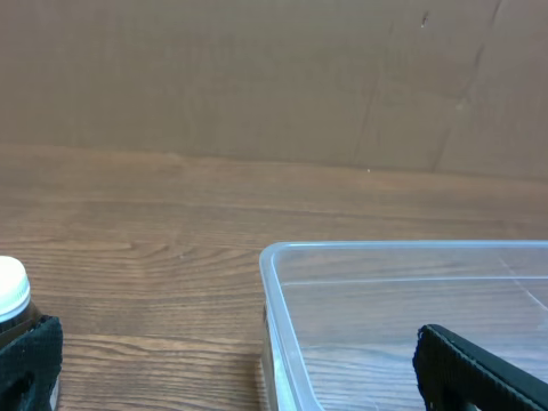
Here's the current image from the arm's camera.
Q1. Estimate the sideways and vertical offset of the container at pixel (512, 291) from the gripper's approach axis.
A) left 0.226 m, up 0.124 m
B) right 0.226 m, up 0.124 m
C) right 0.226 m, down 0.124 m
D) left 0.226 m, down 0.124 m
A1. C) right 0.226 m, down 0.124 m

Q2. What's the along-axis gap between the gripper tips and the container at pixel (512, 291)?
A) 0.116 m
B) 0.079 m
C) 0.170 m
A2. C) 0.170 m

